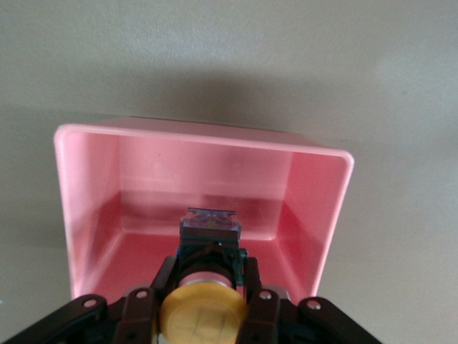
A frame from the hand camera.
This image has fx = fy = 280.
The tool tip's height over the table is 2.6 in.
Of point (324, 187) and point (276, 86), point (276, 86) is lower.
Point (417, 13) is 0.0 in above the table.
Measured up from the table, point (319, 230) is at 2.4 in.
